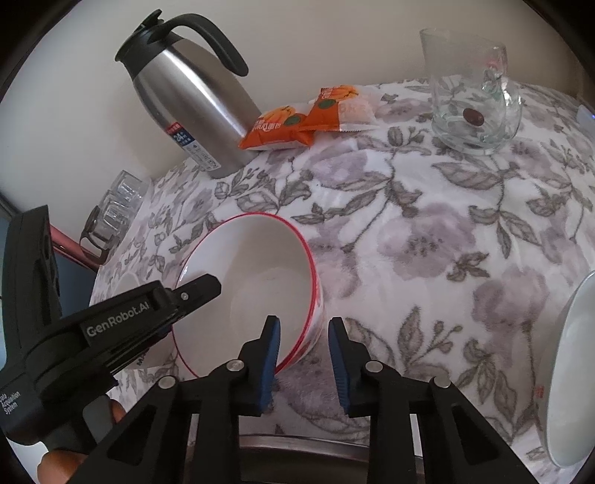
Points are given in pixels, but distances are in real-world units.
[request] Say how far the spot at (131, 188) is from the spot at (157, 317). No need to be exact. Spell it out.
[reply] Fifty-two centimetres
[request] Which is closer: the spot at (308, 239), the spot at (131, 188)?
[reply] The spot at (308, 239)
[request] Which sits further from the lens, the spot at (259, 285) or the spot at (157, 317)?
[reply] The spot at (259, 285)
